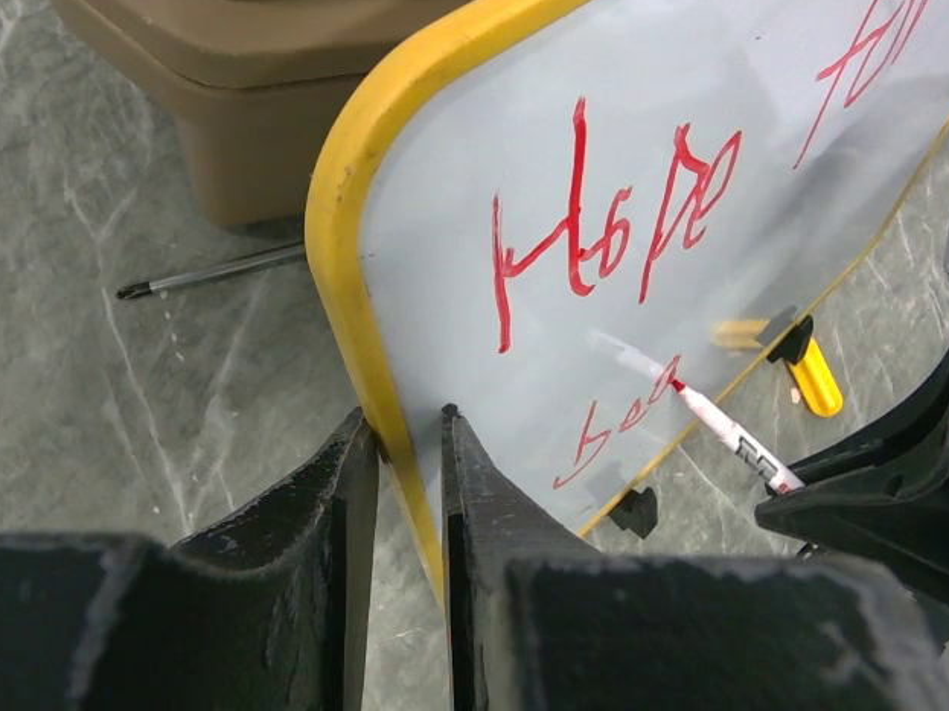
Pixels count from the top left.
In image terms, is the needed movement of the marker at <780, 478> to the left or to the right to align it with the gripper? Left.
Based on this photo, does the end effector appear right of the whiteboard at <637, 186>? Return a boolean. False
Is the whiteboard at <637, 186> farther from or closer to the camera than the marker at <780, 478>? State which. Closer.
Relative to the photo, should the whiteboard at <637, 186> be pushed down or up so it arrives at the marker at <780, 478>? Down.
